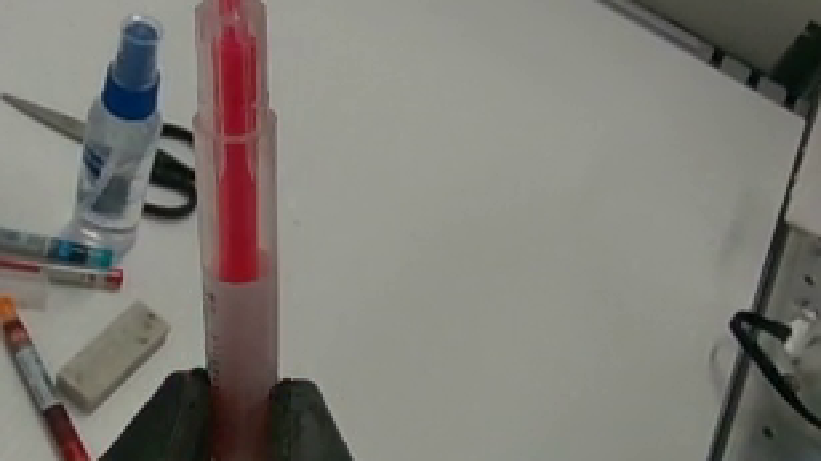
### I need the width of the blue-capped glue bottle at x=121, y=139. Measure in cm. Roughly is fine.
Approximately 3 cm.

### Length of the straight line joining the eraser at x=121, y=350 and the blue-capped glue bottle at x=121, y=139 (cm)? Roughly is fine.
Approximately 9 cm.

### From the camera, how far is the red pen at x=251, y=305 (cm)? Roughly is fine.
Approximately 13 cm.

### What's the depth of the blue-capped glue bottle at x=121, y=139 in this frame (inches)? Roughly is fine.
Approximately 17 in.

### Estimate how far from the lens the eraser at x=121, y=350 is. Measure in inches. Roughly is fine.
Approximately 18 in.

